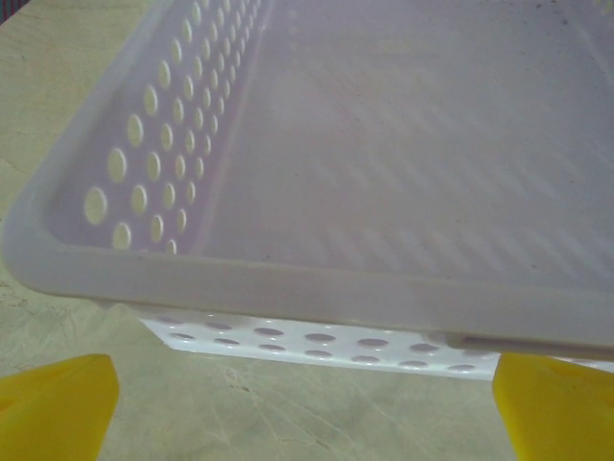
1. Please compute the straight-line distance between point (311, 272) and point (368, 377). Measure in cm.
Around 8.6 centimeters.
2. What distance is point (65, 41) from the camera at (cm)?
Around 27.5 centimeters.
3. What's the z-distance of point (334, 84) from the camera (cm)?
Around 23.7 centimeters.
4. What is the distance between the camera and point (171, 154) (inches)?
Around 5.4 inches.
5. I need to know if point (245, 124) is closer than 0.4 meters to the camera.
Yes.
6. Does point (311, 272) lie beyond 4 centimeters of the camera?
Yes.
